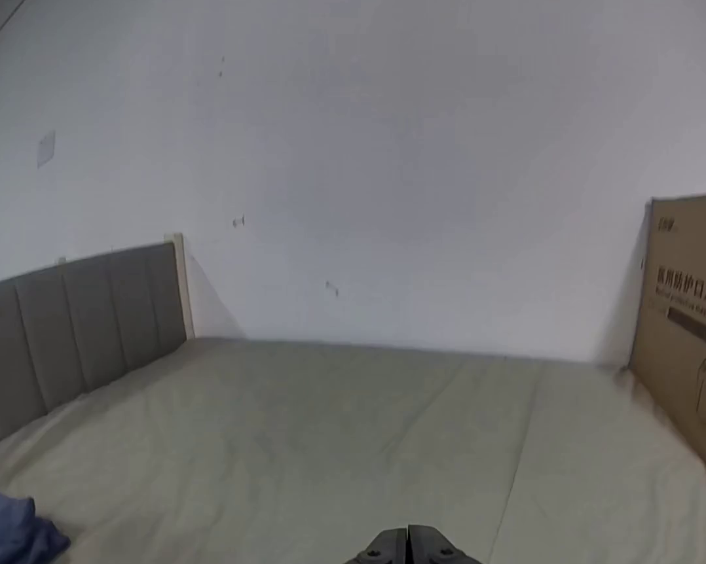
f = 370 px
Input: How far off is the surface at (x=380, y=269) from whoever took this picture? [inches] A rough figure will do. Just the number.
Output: 44
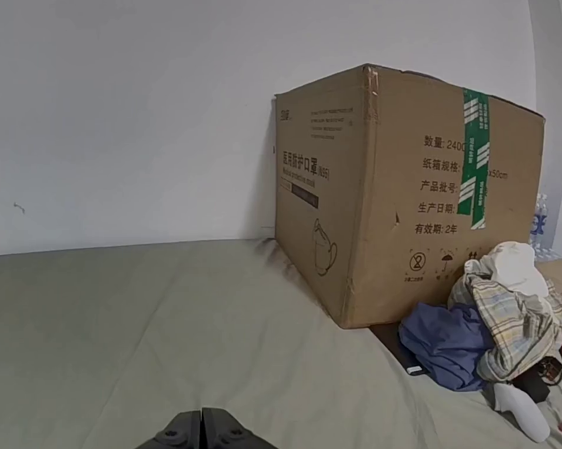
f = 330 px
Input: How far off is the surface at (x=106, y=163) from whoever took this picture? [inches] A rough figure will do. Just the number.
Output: 39
